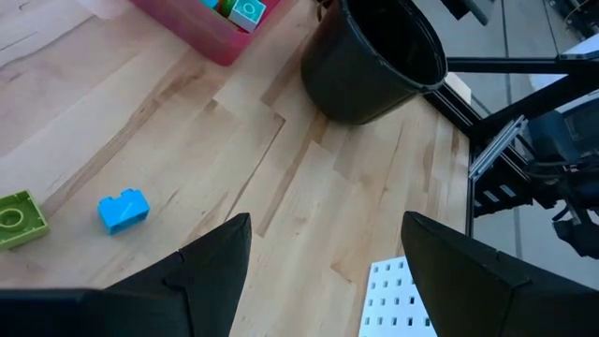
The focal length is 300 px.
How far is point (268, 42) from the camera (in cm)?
43.7
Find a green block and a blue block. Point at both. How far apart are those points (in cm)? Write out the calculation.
Green block: pixel (17, 220), depth ≈ 21.1 cm
Blue block: pixel (124, 210), depth ≈ 23.6 cm
Offset across the image ≈ 6.1 cm
Depth offset = 23.6 - 21.1 = 2.5 cm
Total distance = sqrt(offset across the image^2 + depth offset^2) = sqrt(6.1^2 + 2.5^2) = 6.6 cm
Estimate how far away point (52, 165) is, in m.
0.249
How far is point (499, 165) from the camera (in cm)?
66.9
